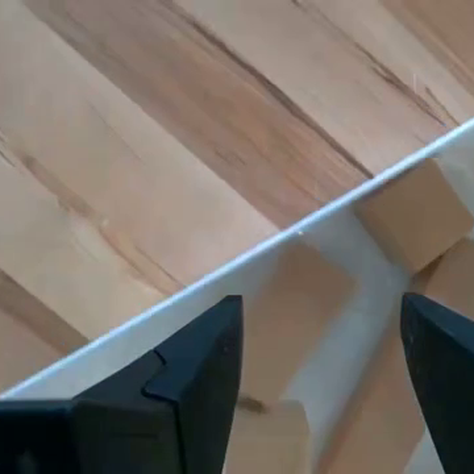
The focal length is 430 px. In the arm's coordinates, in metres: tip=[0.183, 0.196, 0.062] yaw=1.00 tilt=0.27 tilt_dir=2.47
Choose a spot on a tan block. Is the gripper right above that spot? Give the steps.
Tan block: pixel (416, 217)
Where the gripper would land: (309, 271)
Offset right in the picture ≈ 0.041 m
Offset up in the picture ≈ 0.021 m
Picture right, in the arm's axes = (cos(yaw), sin(yaw)) = (cos(1.00), sin(1.00)) = (0.540, 0.841)
Picture up, in the arm's axes = (-sin(yaw), cos(yaw)) = (-0.841, 0.540)
Move = offset right * picture right + offset up * picture up = 0.041 * (0.540, 0.841) + 0.021 * (-0.841, 0.540) = (0.004, 0.046) m
Goal = tip + move = (0.183, 0.196) + (0.004, 0.046) = (0.187, 0.242) m
Distance to move = sqrt(0.004^2 + 0.046^2) = 0.046 m
Lined up (within 0.02 m)? 0.046 >= 0.02, so no
